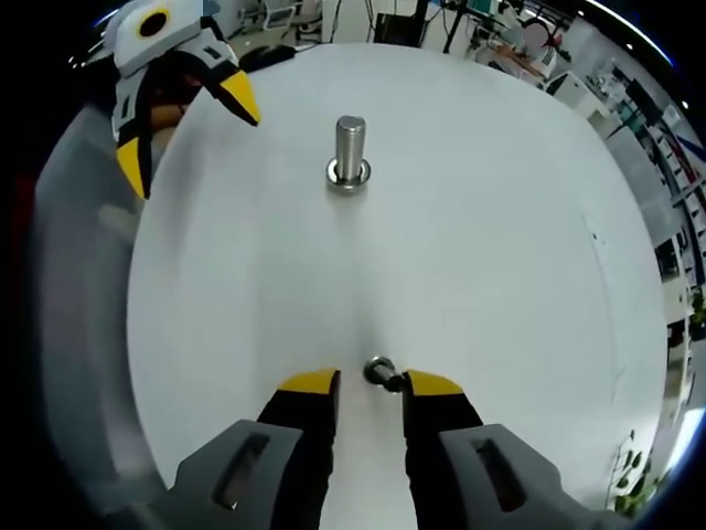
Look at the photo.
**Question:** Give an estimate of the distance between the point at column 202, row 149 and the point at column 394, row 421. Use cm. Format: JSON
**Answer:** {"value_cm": 32.9}

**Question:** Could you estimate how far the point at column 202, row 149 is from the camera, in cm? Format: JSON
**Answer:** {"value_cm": 20.0}

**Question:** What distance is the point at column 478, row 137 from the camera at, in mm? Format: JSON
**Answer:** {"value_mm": 234}

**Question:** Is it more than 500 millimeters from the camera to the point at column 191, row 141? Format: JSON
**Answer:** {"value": false}

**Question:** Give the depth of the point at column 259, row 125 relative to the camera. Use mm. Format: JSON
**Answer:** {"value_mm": 213}

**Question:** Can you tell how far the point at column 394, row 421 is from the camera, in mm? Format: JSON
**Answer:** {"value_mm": 141}

